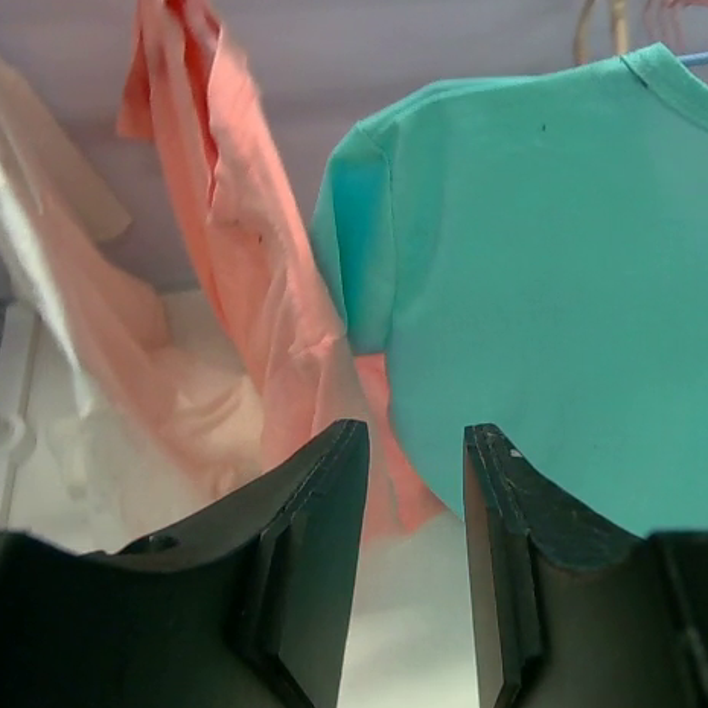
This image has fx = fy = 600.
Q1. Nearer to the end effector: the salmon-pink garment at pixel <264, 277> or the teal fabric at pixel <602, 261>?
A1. teal fabric

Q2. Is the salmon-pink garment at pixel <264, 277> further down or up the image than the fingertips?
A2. up

